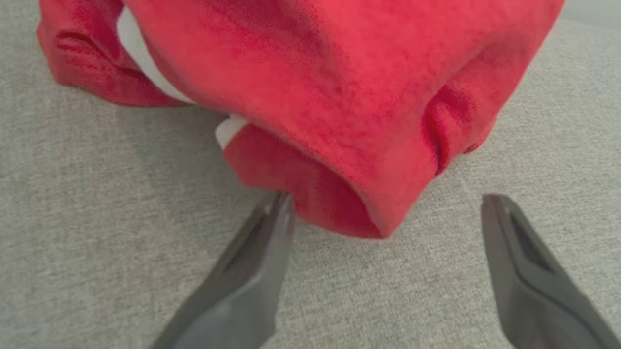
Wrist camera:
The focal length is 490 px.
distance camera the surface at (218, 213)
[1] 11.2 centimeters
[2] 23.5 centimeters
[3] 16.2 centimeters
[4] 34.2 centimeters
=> [3]
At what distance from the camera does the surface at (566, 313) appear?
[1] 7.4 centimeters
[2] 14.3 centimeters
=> [1]
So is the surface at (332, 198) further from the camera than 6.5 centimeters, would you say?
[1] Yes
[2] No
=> [1]
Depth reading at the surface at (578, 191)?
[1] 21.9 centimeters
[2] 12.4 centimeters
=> [1]
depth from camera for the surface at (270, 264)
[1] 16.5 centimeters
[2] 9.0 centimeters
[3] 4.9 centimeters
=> [2]
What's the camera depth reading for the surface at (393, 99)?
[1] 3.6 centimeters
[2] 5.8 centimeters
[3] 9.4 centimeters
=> [3]
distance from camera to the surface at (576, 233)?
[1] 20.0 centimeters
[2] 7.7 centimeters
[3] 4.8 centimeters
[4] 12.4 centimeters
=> [1]
